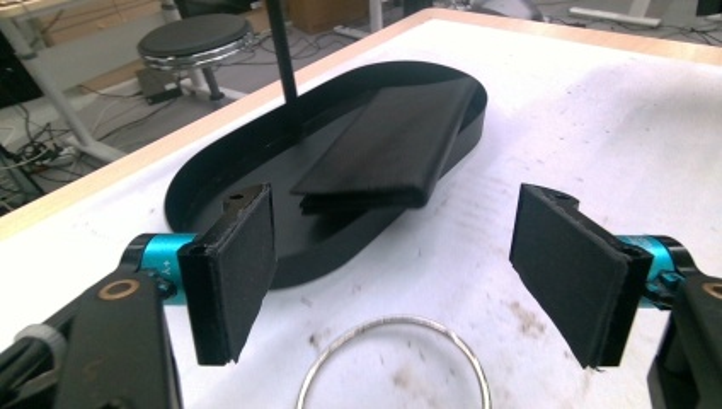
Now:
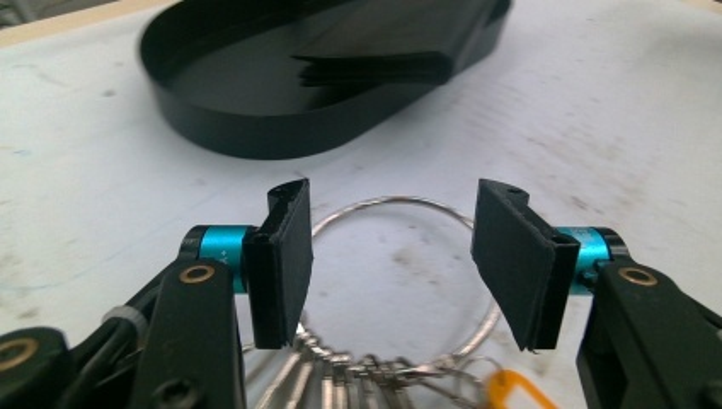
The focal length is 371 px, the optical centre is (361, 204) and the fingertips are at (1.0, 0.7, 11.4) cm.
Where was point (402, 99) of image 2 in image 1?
[392, 215]
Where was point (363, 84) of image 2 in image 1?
[354, 210]
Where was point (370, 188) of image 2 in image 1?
[369, 308]
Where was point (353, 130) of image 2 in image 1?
[350, 249]
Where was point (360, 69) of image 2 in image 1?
[348, 200]
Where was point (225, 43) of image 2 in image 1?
[238, 175]
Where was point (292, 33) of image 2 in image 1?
[295, 155]
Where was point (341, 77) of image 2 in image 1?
[334, 206]
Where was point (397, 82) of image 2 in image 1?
[382, 208]
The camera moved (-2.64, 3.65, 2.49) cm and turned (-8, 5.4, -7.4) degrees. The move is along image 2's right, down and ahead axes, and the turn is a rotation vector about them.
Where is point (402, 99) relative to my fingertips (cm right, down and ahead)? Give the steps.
Match in image 1: (392, 215)
Lens distortion: small
With the camera's turn undone = (392, 215) rotated by (8, -5.4, 7.4) degrees = (359, 165)
Parallax in y = 165 − 99 = 66 px
Pixels from centre = 165 − 204 = -39 px
Depth = (focal length × move down − pixels from centre × move ahead) / parallax = (371 × 3.65 − (-39) × 2.49) / 66 = (1354.15 − (-97.11)) / 66 = 1451.26 / 66 = 22.0 cm
Right of the camera = (x − centre x) × depth / focal length = (402 − 361) × 22.0 / 371 = 2.4 cm
Down from the camera = (y − centre y) × depth / focal length = (99 − 204) × 22.0 / 371 = -6.2 cm
Offset = (right, down, depth) − fingertips = (2.4, -6.2, 22.0) − (1.0, 0.7, 11.4) = (1.4, -6.9, 10.6) cm
Between the fingers? no
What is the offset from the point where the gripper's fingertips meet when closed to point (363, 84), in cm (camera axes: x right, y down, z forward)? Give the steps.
Match in image 1: (354, 210)
Lens distortion: small
With the camera's turn undone = (354, 210) rotated by (8, -5.4, 7.4) degrees = (321, 155)
Parallax in y = 155 − 84 = 71 px
Pixels from centre = 155 − 204 = -49 px
Depth = (focal length × move down − pixels from centre × move ahead) / parallax = (371 × 3.65 − (-49) × 2.49) / 71 = (1354.15 − (-122.01)) / 71 = 1476.16 / 71 = 20.8 cm
Right of the camera = (x − centre x) × depth / focal length = (363 − 361) × 20.8 / 371 = 0.1 cm
Down from the camera = (y − centre y) × depth / focal length = (84 − 204) × 20.8 / 371 = -6.7 cm
Offset = (right, down, depth) − fingertips = (0.1, -6.7, 20.8) − (1.0, 0.7, 11.4) = (-0.9, -7.4, 9.4) cm
Between the fingers? no
